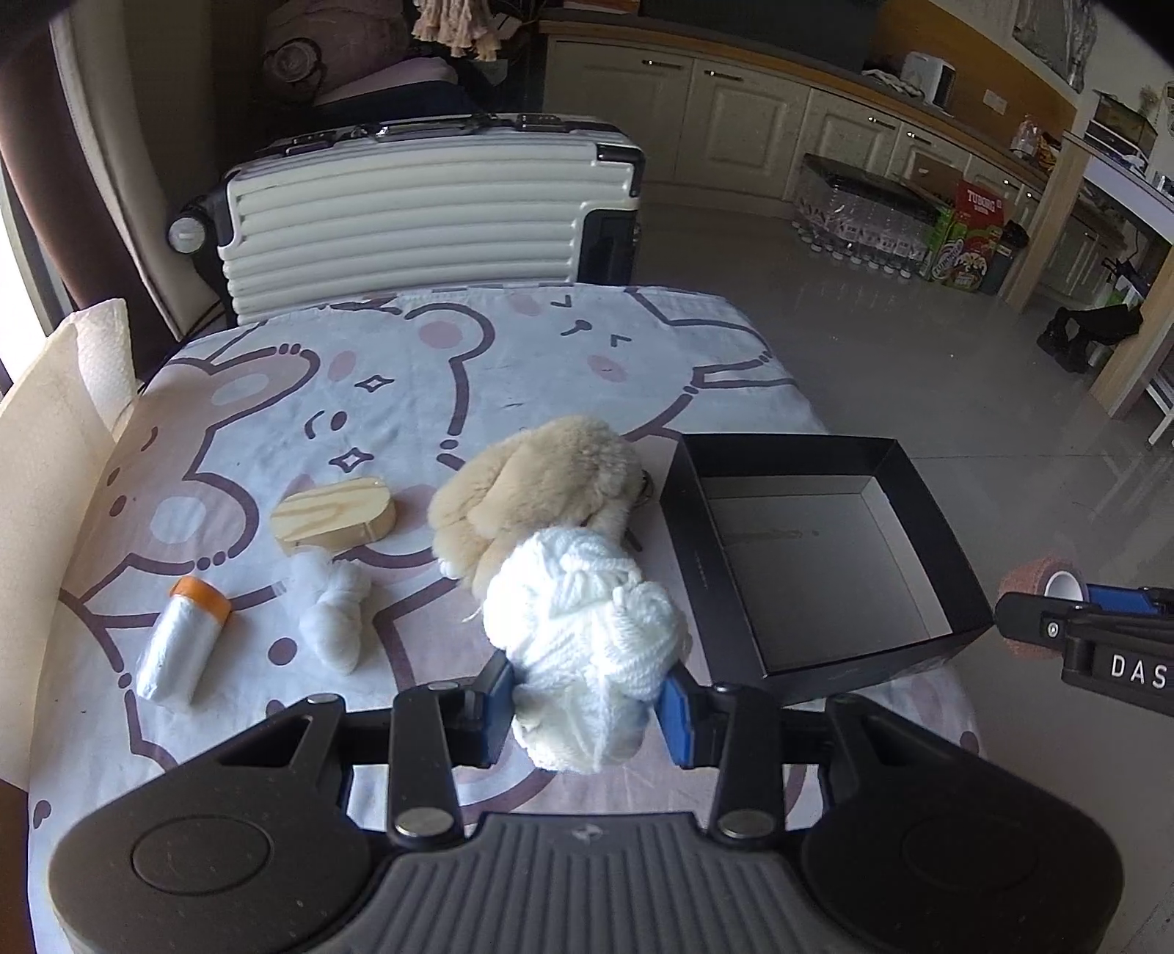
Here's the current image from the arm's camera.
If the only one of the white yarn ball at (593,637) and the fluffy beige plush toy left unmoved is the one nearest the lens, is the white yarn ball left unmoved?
Yes
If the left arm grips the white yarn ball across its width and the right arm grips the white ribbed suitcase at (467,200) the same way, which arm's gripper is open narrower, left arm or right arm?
Left arm
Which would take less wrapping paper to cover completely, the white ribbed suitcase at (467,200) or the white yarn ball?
The white yarn ball
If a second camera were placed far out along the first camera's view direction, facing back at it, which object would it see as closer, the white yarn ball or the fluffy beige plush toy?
The fluffy beige plush toy
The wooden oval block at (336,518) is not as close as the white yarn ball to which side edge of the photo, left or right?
Right
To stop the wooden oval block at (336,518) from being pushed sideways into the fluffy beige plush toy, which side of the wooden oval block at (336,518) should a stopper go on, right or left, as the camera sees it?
Right
